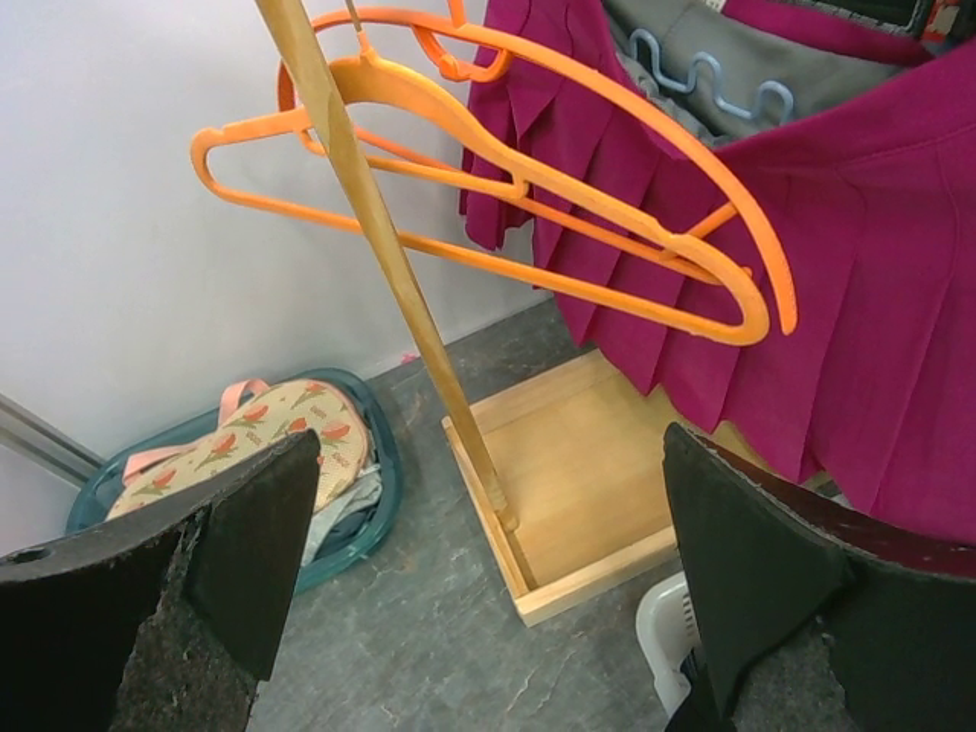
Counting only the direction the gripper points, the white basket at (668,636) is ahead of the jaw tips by 5.3 cm.
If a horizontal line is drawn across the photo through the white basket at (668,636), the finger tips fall above it.
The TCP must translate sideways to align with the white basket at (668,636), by 13.6 cm to the right.
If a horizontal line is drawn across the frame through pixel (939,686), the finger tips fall above it.
